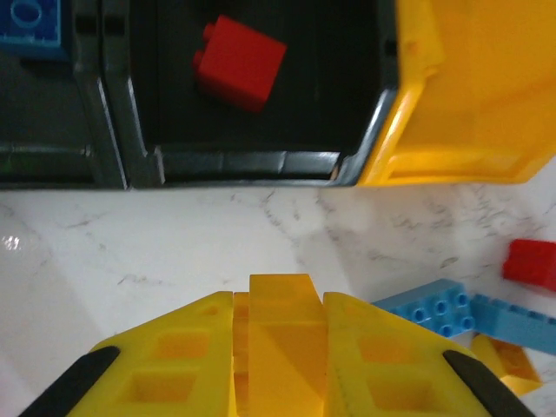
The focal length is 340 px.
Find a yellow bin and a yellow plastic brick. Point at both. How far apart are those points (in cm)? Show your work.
Yellow bin: at (472, 117), depth ≈ 24.5 cm
Yellow plastic brick: at (288, 349), depth ≈ 7.3 cm
Difference across the image ≈ 16.9 cm
Depth difference = 24.5 − 7.3 = 17.2 cm
Total distance = √(difference across the image² + depth difference²) = √(16.9² + 17.2²) = 24.1 cm
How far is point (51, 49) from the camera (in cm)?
16.8
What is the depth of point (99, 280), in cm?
19.3
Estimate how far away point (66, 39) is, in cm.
17.1
